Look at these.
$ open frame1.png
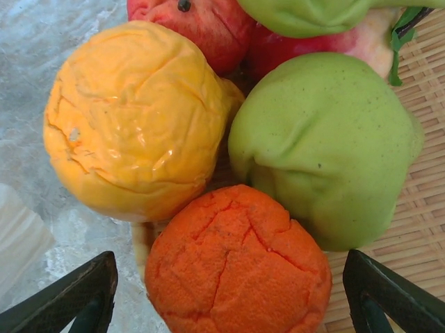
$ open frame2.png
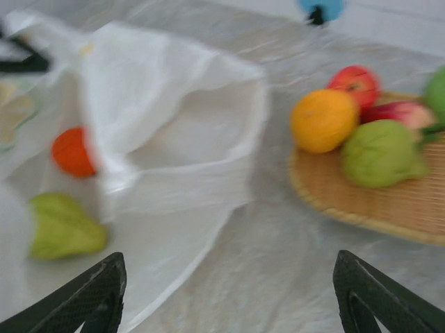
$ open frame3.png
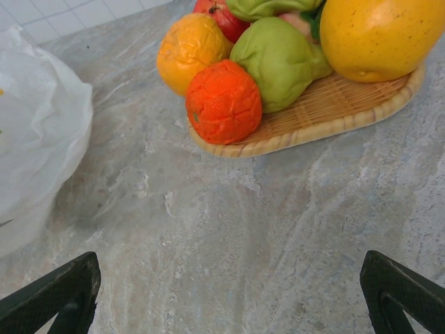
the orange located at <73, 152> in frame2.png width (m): 0.042
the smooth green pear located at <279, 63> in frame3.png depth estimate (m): 0.199
